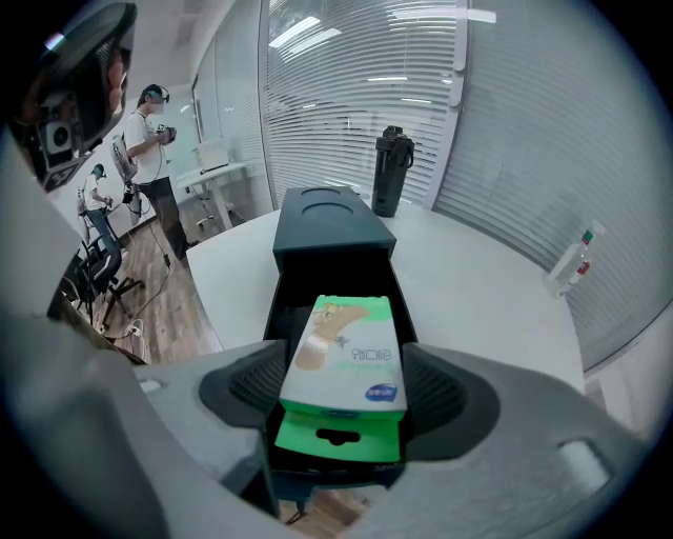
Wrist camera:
Where in the image can you see any tabletop container? x=330, y=225
What depth does the camera see the spot at pixel x=322, y=185 at? ~0.782 meters
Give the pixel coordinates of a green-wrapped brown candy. No green-wrapped brown candy in view
Find the small package and give the pixel. x=348, y=353
